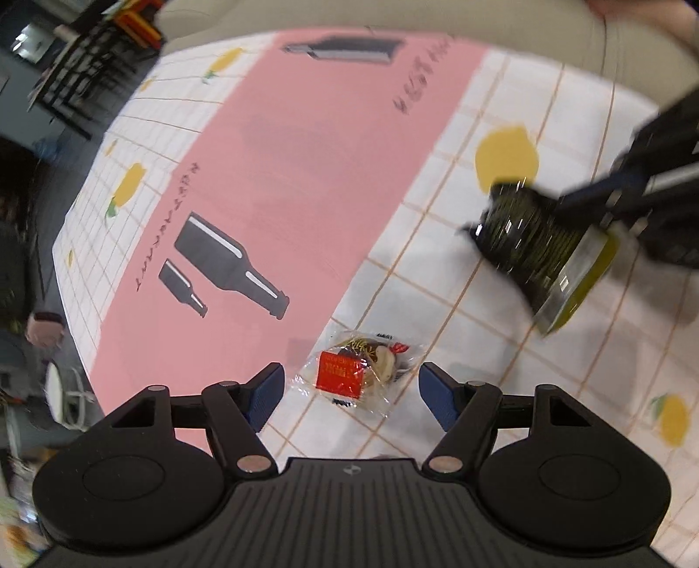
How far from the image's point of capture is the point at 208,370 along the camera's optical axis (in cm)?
26.1

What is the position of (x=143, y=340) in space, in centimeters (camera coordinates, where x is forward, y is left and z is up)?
(30.7, 23.1, -5.2)

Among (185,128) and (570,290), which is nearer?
(570,290)

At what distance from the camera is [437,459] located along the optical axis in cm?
6.3

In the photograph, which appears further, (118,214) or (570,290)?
(118,214)

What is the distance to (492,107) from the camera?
207mm

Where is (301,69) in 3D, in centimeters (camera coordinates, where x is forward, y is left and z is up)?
(29.8, 5.6, 24.8)

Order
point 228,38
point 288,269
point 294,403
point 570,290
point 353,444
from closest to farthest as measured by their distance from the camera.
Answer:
point 570,290, point 353,444, point 294,403, point 288,269, point 228,38

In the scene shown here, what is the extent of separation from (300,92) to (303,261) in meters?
0.19

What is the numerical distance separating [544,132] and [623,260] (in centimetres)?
10.8

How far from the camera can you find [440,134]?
0.22m

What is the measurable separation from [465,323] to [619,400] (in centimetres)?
11.7

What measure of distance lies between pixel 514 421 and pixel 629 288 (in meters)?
0.15

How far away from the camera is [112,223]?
15.71 inches

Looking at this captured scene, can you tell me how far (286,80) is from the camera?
0.30 m

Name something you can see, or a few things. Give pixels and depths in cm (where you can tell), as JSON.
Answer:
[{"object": "clear snack packet", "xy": [356, 372]}, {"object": "tablecloth", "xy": [437, 271], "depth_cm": 20.3}]

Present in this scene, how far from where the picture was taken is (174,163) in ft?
1.15

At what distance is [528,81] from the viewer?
0.646 feet
